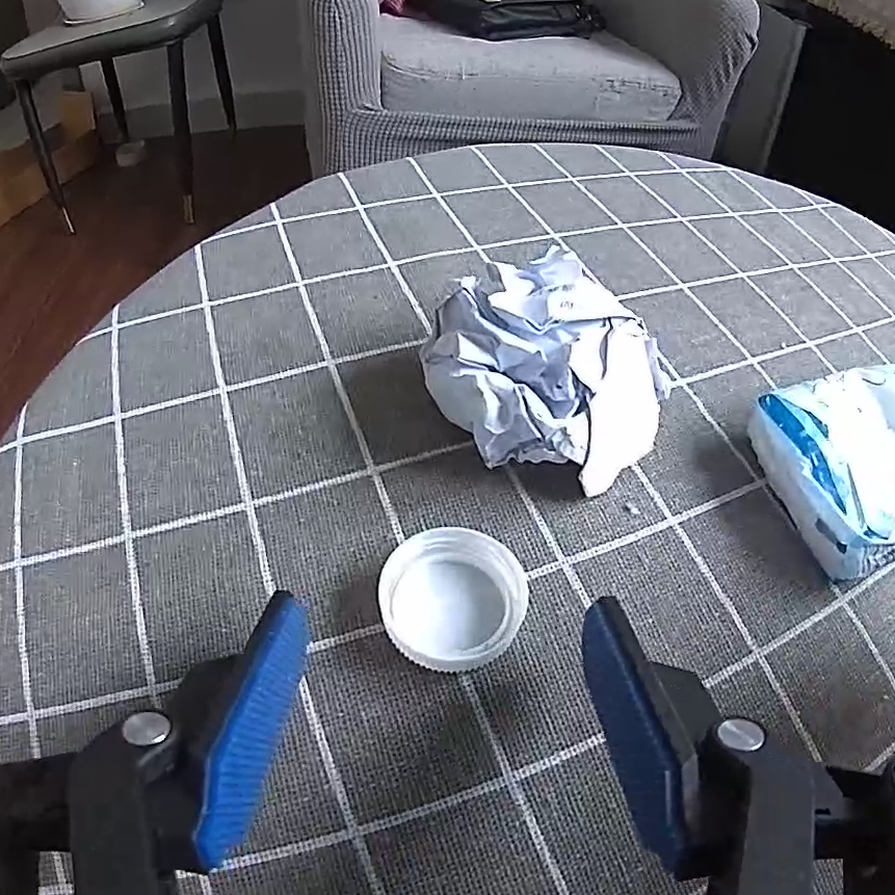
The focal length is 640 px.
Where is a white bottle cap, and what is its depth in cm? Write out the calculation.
Position in the image: (451, 612)
Edge pixels: (377, 600), (529, 600)
Apparent size = 529 − 377 = 152 px
Physical size ≈ 3.3 cm
Depth = focal length × physical size / apparent size = 640 × 3.3 / 152 = 13.9 cm
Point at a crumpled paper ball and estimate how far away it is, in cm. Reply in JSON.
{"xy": [543, 370], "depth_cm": 14.4}
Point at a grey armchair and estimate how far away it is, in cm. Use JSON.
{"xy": [531, 78], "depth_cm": 82.0}
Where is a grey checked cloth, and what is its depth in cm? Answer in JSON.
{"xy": [131, 484], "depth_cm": 15.4}
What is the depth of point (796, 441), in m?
0.15
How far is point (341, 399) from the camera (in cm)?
17.5
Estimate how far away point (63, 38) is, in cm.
85.7
